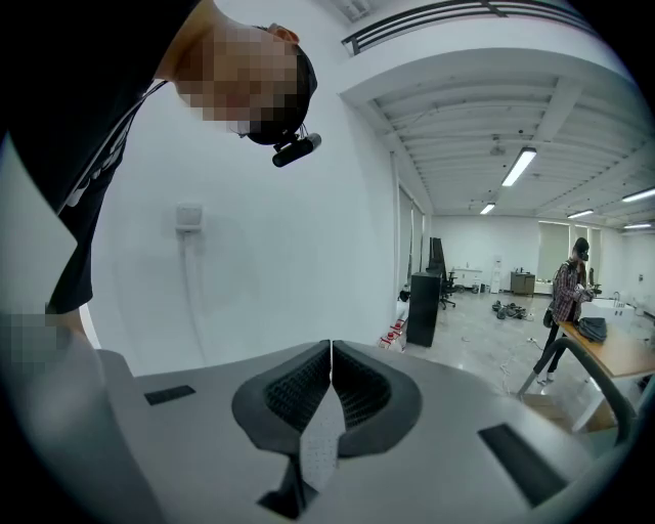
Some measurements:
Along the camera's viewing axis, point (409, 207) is 3.20 meters out.
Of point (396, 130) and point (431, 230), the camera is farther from point (431, 230).
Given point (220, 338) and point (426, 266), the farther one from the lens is point (426, 266).
